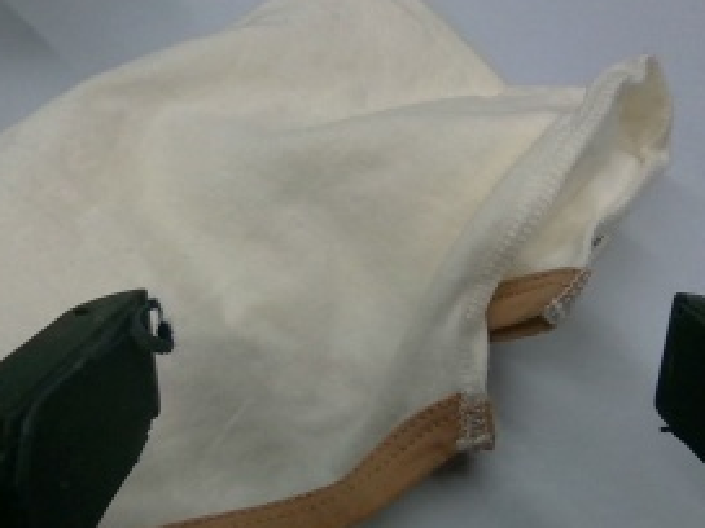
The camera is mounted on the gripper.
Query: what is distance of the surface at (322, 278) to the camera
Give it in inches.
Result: 5.8in.
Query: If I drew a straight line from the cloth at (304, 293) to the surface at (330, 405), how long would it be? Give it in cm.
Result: 2.9cm.
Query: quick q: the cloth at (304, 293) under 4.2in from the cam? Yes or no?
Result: No.
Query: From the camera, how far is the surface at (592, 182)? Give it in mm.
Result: 138mm.
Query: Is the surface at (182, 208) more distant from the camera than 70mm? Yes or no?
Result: Yes.
